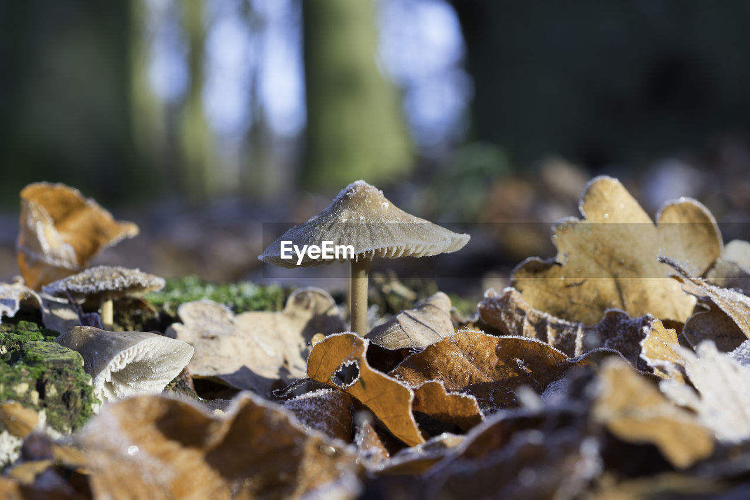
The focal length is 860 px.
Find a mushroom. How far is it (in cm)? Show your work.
Pixel: (365, 240)
Endpoints: (259, 257), (467, 235)
Size in the image = √((467 − 259)² + (257 − 235)²) = 209 px
Real size ≈ 4.0 cm
Depth = focal length × real size / size in the image = 860 × 4.0 / 209 = 16.5 cm
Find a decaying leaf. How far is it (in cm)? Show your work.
Pixel: (619, 257)
Endpoints: (511, 285), (718, 230)
Size in the image = √((718 − 511)² + (285 − 230)²) = 214 px
Real size ≈ 4.5 cm
Depth = focal length × real size / size in the image = 860 × 4.5 / 214 = 18.1 cm
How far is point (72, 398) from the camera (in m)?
0.14
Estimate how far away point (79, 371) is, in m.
0.14
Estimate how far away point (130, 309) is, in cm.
19.4
